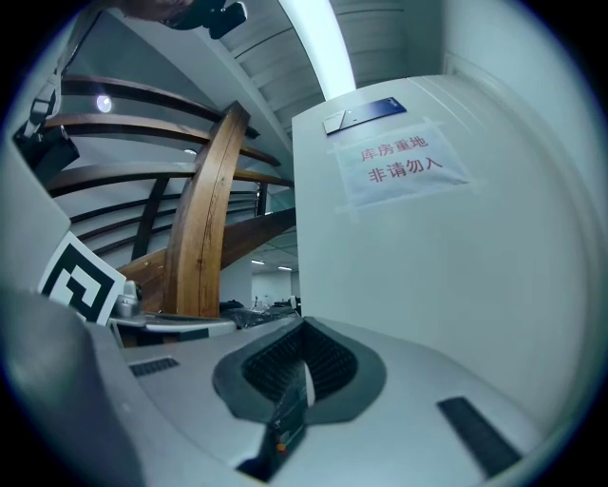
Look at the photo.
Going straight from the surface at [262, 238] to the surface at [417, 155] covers 902 mm.
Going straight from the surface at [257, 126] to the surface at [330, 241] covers 1049 mm.
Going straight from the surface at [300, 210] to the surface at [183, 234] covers 355 mm.
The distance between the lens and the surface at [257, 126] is 836 mm.
